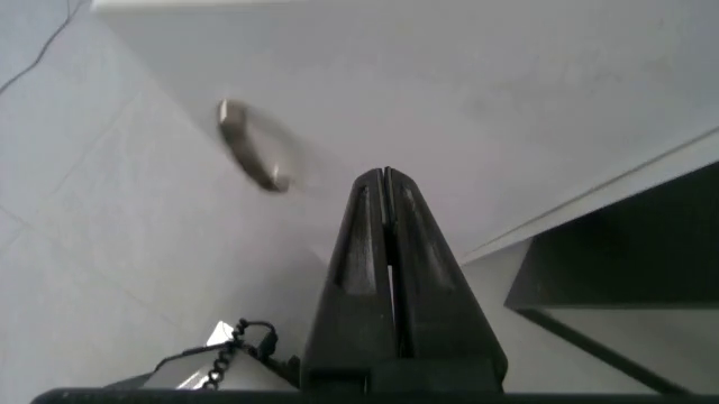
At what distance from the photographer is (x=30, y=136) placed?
1080mm

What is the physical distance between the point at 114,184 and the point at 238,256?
42.4 cm

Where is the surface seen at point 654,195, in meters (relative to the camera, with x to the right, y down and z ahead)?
(0.409, -0.004, 0.502)

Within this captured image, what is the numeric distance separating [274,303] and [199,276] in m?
0.218

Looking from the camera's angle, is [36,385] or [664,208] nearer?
[664,208]

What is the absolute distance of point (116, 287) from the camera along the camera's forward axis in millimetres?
989

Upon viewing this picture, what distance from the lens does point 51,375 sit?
973 mm

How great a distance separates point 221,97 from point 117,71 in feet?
3.868

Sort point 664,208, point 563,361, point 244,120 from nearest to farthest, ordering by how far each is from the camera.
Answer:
point 244,120
point 664,208
point 563,361

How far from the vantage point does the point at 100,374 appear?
3.159 feet

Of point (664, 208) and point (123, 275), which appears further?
point (123, 275)

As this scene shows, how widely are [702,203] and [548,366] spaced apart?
61.0 centimetres

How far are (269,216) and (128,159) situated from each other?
44.7 cm

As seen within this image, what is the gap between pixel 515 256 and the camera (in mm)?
908

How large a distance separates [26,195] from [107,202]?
0.249 meters

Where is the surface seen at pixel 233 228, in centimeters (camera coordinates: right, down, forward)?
(-33.4, 7.9, 98.6)

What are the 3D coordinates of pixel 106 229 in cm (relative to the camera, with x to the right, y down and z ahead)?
(-69.9, 8.6, 101.6)

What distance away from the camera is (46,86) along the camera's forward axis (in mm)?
1107

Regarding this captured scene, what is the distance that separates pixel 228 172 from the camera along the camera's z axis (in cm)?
100.9

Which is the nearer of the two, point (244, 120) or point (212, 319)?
point (244, 120)

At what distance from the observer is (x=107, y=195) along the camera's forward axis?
40.57 inches

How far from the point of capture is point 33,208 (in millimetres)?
1042

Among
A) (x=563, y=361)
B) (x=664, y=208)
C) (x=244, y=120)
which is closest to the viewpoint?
(x=244, y=120)
